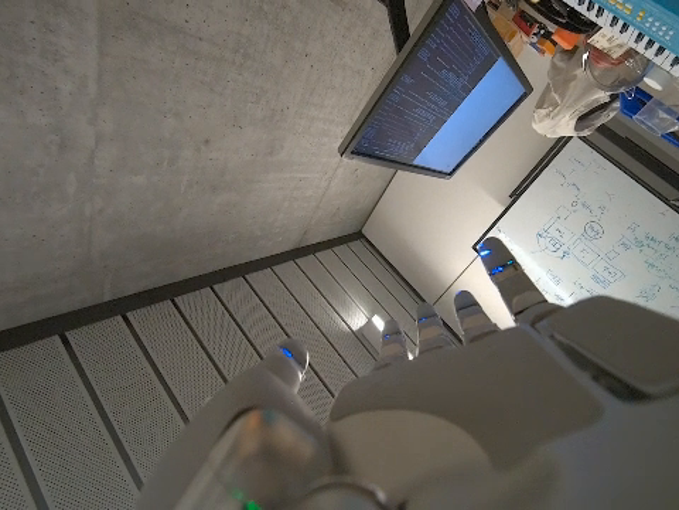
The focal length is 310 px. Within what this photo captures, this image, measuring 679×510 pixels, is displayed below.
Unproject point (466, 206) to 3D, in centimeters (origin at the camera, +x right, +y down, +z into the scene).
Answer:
(89.2, -31.1, 214.2)

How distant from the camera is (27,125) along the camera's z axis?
0.86 m

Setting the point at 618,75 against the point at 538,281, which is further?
the point at 538,281

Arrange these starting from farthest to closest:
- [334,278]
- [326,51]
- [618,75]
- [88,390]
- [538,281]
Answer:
[334,278] > [538,281] > [326,51] > [88,390] > [618,75]

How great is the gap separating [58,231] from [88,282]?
263mm

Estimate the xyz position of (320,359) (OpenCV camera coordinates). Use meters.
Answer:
(-0.095, 0.509, 1.652)

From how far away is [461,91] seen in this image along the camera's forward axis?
0.79 meters

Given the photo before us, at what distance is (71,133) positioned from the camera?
3.054 ft

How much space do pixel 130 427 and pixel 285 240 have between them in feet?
3.84

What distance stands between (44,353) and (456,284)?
2.21 meters

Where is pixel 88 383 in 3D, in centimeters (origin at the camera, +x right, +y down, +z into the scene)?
(-88.0, 41.9, 116.3)

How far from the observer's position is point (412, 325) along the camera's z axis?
220.2 centimetres

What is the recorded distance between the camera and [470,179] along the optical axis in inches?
82.52

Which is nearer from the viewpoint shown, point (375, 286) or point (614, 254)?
point (614, 254)

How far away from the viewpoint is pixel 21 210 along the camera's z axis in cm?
97.0

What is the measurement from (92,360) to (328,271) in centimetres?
130.7

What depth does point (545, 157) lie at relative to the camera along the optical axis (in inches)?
64.04

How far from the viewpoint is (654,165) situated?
55.07 inches

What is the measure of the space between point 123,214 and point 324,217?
120.4 cm

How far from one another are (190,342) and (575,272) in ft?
6.50

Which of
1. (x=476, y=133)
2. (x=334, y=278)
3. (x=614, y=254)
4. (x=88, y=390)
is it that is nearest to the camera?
(x=476, y=133)

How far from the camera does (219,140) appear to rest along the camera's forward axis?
4.130ft

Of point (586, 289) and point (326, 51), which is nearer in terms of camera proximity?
point (326, 51)
